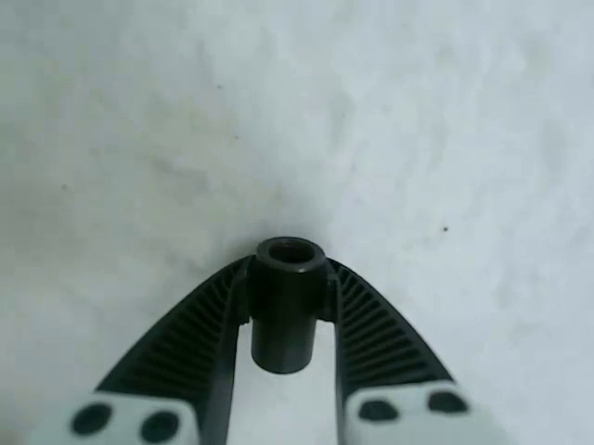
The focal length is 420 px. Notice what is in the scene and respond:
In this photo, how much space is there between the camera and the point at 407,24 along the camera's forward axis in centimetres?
11.6

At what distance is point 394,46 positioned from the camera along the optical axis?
0.386 ft

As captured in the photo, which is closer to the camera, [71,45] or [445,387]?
[445,387]

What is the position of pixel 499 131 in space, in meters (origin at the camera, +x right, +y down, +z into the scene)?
(0.059, -0.028, 0.127)

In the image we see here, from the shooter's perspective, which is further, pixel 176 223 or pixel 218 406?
pixel 176 223

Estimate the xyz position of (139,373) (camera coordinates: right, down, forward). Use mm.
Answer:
(-33, 30, 83)

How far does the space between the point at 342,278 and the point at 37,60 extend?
10.1cm

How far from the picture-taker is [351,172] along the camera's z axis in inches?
4.98

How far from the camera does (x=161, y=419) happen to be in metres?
0.070

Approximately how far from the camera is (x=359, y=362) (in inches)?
3.41

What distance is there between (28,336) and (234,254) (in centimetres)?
7.0

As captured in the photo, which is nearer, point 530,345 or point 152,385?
point 152,385

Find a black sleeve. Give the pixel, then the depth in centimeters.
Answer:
(286,307), 11.6 centimeters

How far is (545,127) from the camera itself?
0.128 metres

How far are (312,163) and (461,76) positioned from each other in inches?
1.96

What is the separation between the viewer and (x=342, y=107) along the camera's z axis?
0.121m

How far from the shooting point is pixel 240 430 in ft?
0.496

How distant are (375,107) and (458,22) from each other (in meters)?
0.032
